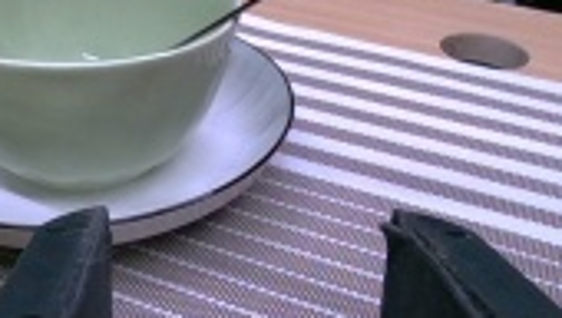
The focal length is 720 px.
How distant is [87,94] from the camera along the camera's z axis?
8.71 inches

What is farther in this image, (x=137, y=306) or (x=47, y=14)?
(x=47, y=14)

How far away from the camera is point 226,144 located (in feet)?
1.004

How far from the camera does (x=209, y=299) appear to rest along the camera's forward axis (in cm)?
24.0

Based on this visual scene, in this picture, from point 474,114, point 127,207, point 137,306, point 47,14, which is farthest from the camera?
point 474,114

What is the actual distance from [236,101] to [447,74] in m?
0.135

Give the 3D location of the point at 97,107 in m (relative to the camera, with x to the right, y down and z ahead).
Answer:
(-0.059, -0.016, 0.226)

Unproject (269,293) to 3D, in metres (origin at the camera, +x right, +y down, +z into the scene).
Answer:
(-0.004, 0.046, 0.247)

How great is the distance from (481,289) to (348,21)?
1.277 ft

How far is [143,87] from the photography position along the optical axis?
22.9cm

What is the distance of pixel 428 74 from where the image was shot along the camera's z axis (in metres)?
0.405

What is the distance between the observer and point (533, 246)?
0.285 m

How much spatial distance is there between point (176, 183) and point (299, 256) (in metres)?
0.056

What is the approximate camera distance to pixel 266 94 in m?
0.315

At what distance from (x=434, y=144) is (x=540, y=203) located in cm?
5.5

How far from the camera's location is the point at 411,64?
16.28 inches

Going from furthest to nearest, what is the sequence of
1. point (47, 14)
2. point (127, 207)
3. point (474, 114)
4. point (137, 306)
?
1. point (474, 114)
2. point (47, 14)
3. point (127, 207)
4. point (137, 306)

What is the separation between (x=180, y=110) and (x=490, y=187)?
0.143 metres

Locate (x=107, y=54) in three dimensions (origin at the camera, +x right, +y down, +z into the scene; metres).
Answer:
(-0.077, -0.046, 0.318)

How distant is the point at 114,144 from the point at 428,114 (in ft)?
0.591

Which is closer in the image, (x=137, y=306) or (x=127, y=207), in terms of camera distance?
(x=137, y=306)

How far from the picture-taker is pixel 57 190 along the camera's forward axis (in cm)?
26.6

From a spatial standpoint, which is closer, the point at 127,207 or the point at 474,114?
the point at 127,207
